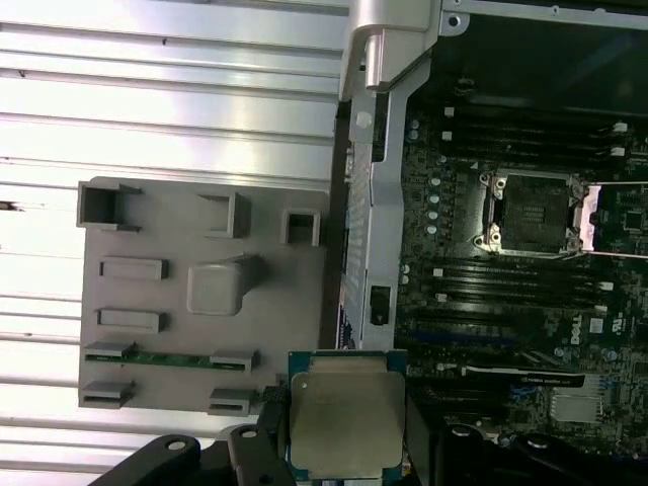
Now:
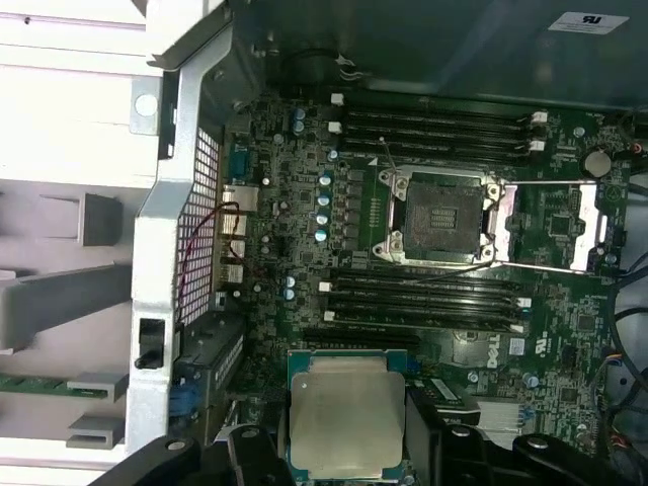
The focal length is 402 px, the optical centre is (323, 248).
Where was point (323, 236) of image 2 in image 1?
[434, 229]
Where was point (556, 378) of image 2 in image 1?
[630, 353]
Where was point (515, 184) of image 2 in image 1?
[598, 185]
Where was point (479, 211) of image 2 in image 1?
[565, 208]
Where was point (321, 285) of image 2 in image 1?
[435, 271]
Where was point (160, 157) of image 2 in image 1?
[373, 160]
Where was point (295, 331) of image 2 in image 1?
[406, 312]
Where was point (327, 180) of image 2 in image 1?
[438, 181]
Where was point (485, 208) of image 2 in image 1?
[570, 205]
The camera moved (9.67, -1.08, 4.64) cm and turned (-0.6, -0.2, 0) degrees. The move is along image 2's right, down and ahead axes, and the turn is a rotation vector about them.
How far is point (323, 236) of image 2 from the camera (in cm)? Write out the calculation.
Match in image 1: (434, 229)
Lens distortion: small
Without the rotation = (434, 229) rotated by (0.6, 0.2, 0) degrees = (436, 225)
Parallax in x = 436 - 323 = 113 px
Pixels from centre = 436 - 323 = 113 px
Depth = (focal length * move right - pixels from centre * move ahead) / parallax = (402 * 9.67 - 113 * 4.64) / 113 = (3887.34 - 524.32) / 113 = 3363.02 / 113 = 29.8 cm
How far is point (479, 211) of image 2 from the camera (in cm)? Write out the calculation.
Match in image 1: (565, 208)
Lens distortion: small
Without the rotation = (565, 208) rotated by (0.6, 0.2, 0) degrees = (567, 204)
Parallax in x = 567 - 479 = 88 px
Pixels from centre = 567 - 323 = 244 px
Depth = (focal length * move right - pixels from centre * move ahead) / parallax = (402 * 9.67 - 244 * 4.64) / 88 = (3887.34 - 1132.16) / 88 = 2755.18 / 88 = 31.3 cm
